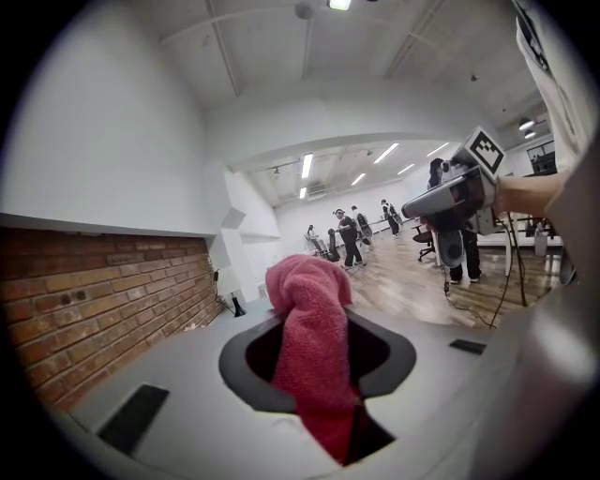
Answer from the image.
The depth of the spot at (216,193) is 1.14 m.
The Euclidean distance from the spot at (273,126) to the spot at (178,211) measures 1.28 m.
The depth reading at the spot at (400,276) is 2.06 m.
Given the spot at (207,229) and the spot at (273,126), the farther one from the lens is the spot at (273,126).
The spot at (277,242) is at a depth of 4.53 m.
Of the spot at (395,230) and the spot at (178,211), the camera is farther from the spot at (395,230).
